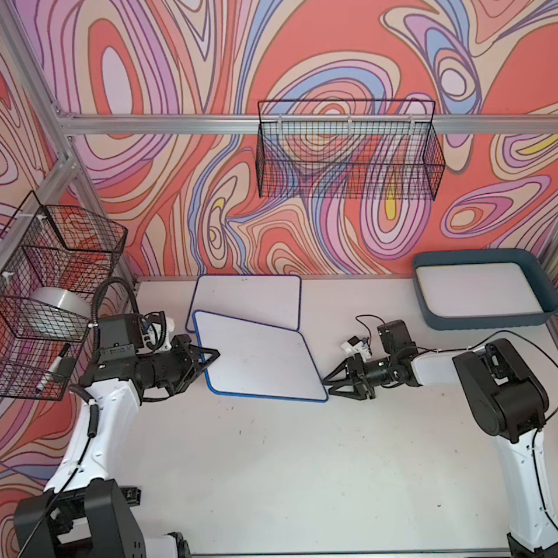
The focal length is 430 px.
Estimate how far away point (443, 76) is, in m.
0.868
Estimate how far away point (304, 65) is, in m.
0.850
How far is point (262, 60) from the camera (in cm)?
84.3
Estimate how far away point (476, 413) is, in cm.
64.2
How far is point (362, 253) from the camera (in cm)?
120.6
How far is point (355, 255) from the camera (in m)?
1.220
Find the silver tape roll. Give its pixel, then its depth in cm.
(64, 313), 70.7 cm
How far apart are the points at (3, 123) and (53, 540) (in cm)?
72.8
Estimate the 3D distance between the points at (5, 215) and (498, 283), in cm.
114.1
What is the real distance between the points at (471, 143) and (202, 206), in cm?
66.6
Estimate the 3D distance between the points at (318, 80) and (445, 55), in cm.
25.2
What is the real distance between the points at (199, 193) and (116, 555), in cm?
84.9
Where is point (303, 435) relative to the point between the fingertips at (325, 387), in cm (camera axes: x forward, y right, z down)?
-4.3, -4.8, 9.9
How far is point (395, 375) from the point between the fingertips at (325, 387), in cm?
17.9
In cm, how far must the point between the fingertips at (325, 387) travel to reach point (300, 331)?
18.3
